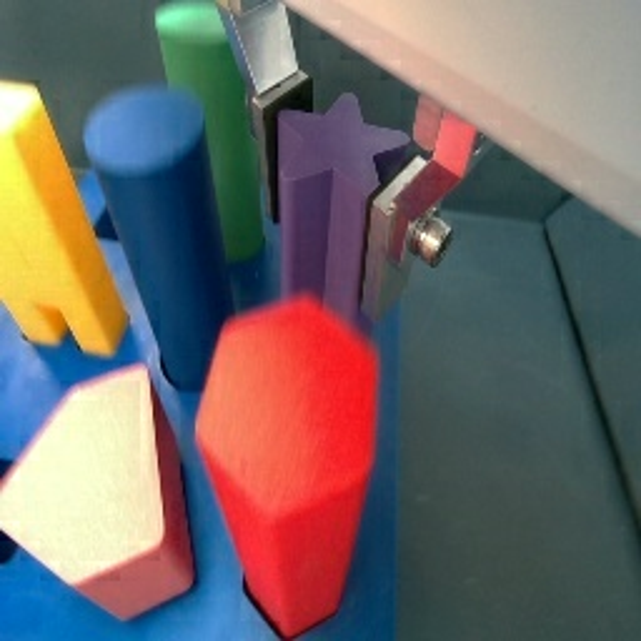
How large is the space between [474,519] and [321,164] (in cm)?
18.4

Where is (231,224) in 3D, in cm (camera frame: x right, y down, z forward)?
(-4.8, -4.2, 22.8)

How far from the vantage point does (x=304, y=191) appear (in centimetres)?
11.5

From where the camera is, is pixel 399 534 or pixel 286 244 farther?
pixel 399 534

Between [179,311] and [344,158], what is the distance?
0.09 m

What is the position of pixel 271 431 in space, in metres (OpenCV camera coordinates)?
(-0.009, 0.017, 0.082)

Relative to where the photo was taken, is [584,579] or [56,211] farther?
[584,579]

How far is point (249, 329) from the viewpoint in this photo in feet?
0.31

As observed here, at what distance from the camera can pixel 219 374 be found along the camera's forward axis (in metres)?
0.09

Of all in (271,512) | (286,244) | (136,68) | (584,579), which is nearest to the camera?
(271,512)

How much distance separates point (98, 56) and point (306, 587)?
0.36m

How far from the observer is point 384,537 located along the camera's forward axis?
0.17 metres

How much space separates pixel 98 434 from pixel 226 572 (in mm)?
67

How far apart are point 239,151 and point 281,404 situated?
0.488ft

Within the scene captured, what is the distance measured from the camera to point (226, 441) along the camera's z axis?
8.1 centimetres

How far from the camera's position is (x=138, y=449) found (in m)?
0.13

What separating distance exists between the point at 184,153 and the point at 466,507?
0.672 ft

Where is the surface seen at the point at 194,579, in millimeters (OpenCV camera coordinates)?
(-48, 78, 156)

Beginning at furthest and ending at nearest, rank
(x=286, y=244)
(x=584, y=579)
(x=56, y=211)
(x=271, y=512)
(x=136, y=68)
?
1. (x=136, y=68)
2. (x=584, y=579)
3. (x=56, y=211)
4. (x=286, y=244)
5. (x=271, y=512)

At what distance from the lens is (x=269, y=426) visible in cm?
8.2

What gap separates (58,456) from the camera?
130 millimetres

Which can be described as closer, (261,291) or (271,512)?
(271,512)

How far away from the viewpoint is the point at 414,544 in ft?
0.71
